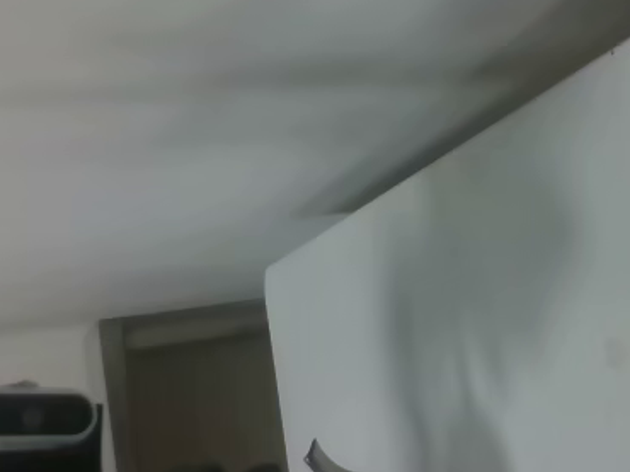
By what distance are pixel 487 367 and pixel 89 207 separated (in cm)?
21.8

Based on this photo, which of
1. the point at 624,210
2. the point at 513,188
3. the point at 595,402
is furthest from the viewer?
the point at 513,188

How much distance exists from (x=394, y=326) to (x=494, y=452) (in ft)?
0.461

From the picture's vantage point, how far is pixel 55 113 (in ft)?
1.283

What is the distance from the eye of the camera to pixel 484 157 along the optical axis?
1.561 feet

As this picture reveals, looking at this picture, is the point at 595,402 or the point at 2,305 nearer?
the point at 595,402

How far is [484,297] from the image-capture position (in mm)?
487

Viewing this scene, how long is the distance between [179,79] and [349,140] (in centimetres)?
13.1

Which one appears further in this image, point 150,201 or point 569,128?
point 150,201

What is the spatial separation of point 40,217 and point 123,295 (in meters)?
0.307

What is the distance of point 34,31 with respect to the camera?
31.5cm

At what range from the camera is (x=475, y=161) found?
48.7 centimetres

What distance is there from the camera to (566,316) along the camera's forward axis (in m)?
0.411

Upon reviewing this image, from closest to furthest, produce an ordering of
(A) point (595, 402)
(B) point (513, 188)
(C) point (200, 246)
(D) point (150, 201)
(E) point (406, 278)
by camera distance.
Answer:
(A) point (595, 402), (B) point (513, 188), (D) point (150, 201), (E) point (406, 278), (C) point (200, 246)

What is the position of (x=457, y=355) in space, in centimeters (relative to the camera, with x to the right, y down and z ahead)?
(7.3, 6.2, 52.5)

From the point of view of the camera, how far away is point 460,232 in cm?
51.1

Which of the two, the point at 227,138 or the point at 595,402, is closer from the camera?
the point at 595,402

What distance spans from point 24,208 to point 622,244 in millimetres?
298

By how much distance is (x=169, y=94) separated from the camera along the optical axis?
387mm

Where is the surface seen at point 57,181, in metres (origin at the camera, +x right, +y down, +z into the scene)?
(-0.118, -0.025, 0.483)

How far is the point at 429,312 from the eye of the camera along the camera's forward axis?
557 mm

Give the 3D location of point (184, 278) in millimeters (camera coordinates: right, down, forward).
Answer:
(-100, 33, 805)

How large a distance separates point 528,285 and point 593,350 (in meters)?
0.058
